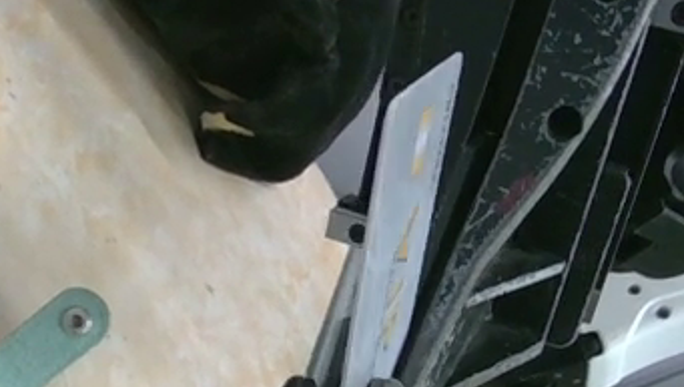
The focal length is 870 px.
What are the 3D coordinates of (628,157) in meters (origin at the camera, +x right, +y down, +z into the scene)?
(0.075, -0.009, 0.230)

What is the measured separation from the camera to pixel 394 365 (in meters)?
0.167

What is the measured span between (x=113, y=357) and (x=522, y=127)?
0.221m

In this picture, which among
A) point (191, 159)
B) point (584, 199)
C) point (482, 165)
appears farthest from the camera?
point (191, 159)

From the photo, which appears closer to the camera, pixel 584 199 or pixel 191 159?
pixel 584 199

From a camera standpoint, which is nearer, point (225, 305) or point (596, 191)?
point (596, 191)

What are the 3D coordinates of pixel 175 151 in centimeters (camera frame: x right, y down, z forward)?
(-9.4, -2.3, 49.4)

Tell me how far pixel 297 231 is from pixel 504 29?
42.3 cm

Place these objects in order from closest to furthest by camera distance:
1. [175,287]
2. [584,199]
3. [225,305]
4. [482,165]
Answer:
1. [482,165]
2. [584,199]
3. [175,287]
4. [225,305]

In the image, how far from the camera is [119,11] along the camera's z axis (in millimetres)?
512

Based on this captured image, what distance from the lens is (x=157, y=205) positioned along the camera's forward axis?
1.466 ft

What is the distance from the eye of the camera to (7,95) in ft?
1.221

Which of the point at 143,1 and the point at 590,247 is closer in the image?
the point at 590,247

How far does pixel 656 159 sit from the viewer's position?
31.6 centimetres

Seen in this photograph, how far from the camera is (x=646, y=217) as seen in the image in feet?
1.047

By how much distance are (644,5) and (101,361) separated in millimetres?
246

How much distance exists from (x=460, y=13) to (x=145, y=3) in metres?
0.327

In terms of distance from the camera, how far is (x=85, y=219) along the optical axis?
38.0cm

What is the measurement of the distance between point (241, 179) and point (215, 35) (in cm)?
10.2

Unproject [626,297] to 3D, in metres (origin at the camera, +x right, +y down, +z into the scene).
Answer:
(0.152, 0.056, 0.458)

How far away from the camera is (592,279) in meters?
0.226

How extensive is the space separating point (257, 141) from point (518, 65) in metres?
0.347

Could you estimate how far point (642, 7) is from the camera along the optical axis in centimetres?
19.7
